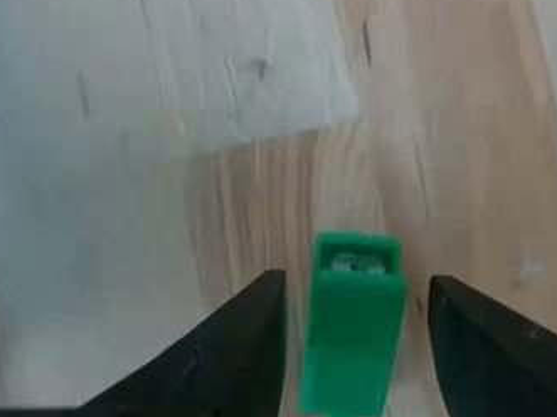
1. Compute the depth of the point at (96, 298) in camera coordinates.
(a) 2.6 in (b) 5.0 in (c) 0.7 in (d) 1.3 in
b
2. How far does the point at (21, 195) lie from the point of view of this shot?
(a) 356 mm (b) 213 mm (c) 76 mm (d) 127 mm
d
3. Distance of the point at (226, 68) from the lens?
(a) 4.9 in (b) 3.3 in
a
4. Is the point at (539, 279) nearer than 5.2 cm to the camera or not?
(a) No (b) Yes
a
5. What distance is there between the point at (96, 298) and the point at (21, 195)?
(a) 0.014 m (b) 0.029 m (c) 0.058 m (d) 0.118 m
b
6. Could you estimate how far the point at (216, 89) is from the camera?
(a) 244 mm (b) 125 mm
b
